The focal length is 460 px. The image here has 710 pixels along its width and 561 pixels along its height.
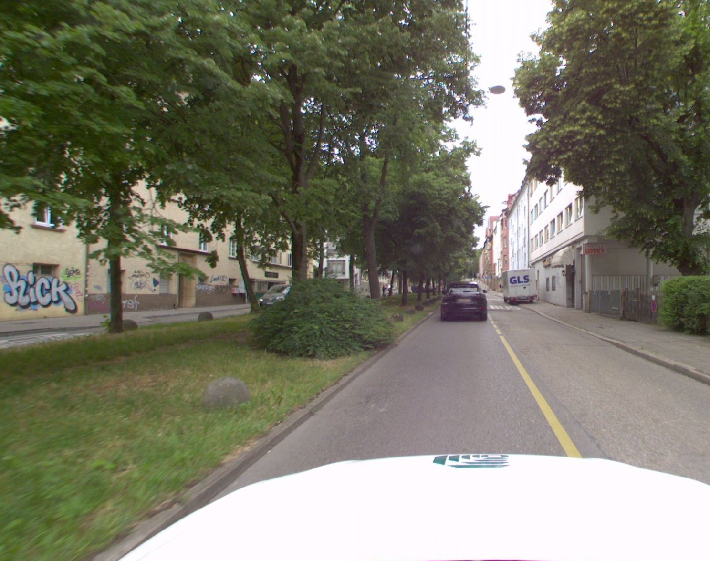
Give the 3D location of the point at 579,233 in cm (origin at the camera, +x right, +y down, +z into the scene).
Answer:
(1269, -266, 2410)

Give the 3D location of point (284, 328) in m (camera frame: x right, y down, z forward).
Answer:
(-1.24, 0.93, 9.62)

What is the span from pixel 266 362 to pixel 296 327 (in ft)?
4.37

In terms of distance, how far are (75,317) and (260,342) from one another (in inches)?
742

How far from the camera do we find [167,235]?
276 inches

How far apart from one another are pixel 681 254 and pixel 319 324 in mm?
14076

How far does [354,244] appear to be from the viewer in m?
26.4

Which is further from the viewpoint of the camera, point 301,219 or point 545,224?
point 545,224

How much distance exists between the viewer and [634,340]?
10.7m

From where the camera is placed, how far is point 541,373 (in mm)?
7138

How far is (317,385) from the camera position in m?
6.44

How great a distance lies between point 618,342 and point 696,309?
8.75 feet

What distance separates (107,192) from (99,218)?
25.2 inches

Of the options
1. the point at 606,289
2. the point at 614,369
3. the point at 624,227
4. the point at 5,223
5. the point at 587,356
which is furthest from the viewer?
the point at 606,289

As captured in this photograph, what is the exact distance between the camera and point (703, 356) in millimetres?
7903

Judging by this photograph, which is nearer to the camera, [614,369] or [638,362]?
[614,369]

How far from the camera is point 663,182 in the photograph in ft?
51.5

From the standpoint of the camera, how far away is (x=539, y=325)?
17.6m

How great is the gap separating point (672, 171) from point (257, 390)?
55.2ft

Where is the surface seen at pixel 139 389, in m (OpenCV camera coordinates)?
(-2.45, 1.28, 6.32)

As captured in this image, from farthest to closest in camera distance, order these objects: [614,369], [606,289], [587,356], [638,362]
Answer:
[606,289]
[587,356]
[638,362]
[614,369]

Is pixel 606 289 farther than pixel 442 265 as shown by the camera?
No

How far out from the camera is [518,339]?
12213 mm
